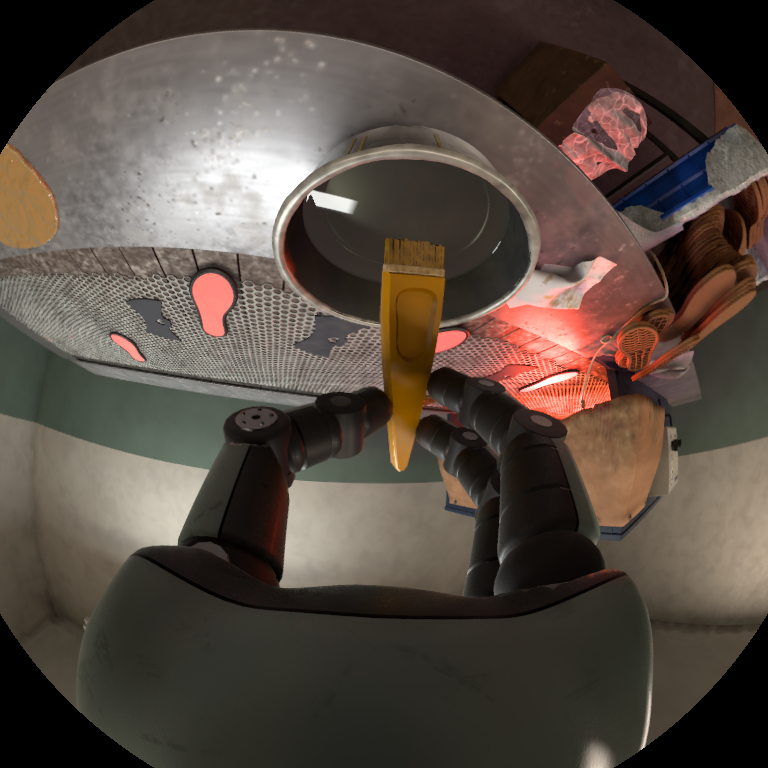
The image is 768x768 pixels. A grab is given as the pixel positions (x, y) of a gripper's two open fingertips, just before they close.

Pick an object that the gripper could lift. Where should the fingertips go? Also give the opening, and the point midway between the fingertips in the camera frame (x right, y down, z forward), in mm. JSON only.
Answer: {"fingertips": [[189, 299], [235, 312]], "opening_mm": 89, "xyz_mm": [-294, -133, 383]}

